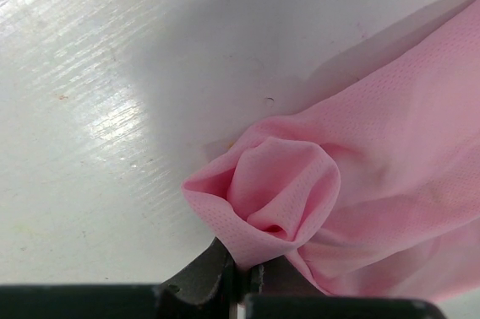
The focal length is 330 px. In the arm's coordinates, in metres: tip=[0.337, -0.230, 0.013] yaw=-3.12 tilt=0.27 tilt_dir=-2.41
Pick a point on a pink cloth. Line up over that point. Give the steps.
Pink cloth: at (392, 189)
Spot straight below the gripper: (249, 220)
Offset right in the picture ≈ 0.062 m
Offset up in the picture ≈ 0.017 m
Picture right, in the arm's axes = (cos(yaw), sin(yaw)) = (cos(-3.12), sin(-3.12)) = (-1.000, -0.022)
Picture up, in the arm's axes = (-sin(yaw), cos(yaw)) = (0.022, -1.000)
Move = offset right × picture right + offset up × picture up = 0.062 × (-1.000, -0.022) + 0.017 × (0.022, -1.000) = (-0.062, -0.018) m
Goal = tip + move = (0.337, -0.230) + (-0.062, -0.018) = (0.275, -0.248) m
Length of the move = √((-0.062)² + (-0.018)²) = 0.065 m
Lined up already (within 0.02 m)? 0.065 ≥ 0.02, so no
